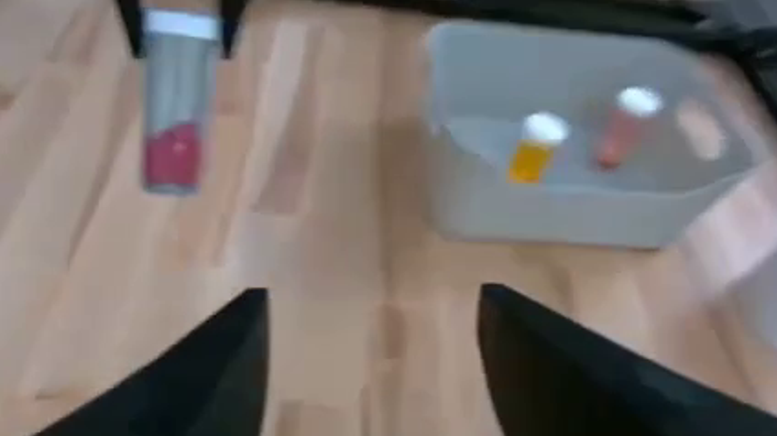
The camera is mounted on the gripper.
Sweeping your eyes across from the left edge, would the small bottle at <636, 101> be seen after or before the midpoint?
Answer:
after
If the pale translucent plastic tub at <510, 72> were nudged away from the picture's centre line, which way would it travel, right or left?
Answer:
right
